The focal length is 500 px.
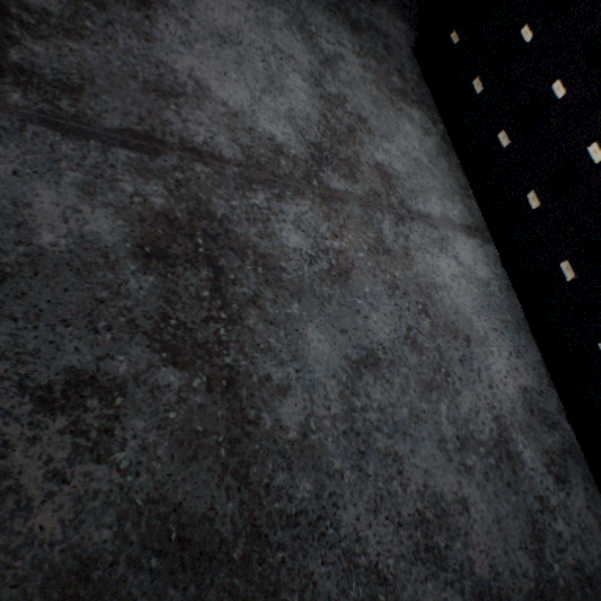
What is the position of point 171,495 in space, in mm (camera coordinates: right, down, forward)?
(-292, 446, 1133)

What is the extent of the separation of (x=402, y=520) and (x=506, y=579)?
0.42 metres

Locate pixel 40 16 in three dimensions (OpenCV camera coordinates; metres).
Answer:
(-0.84, -0.91, 1.68)

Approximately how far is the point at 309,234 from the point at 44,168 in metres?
0.86

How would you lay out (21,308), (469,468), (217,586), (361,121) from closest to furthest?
1. (217,586)
2. (21,308)
3. (469,468)
4. (361,121)

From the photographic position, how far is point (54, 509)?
39.6 inches

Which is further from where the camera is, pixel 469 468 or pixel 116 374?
pixel 469 468

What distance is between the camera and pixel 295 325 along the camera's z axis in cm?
158

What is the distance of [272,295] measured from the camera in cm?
159

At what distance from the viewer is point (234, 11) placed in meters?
2.33

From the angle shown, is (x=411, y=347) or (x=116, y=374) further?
(x=411, y=347)

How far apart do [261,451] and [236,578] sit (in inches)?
12.0

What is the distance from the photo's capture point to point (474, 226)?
8.25 feet

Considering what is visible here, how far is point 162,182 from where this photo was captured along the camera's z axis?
1.59 meters

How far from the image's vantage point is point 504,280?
7.90 feet

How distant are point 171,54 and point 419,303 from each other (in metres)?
1.33

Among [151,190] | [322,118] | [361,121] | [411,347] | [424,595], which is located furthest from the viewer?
[361,121]

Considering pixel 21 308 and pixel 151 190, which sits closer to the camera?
pixel 21 308

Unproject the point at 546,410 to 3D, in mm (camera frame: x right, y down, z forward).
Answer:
(1033, 463, 2059)

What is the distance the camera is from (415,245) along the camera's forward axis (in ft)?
7.06

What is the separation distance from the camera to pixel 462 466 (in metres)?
1.65

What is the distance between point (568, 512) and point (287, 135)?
181cm

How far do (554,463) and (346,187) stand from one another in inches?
54.2
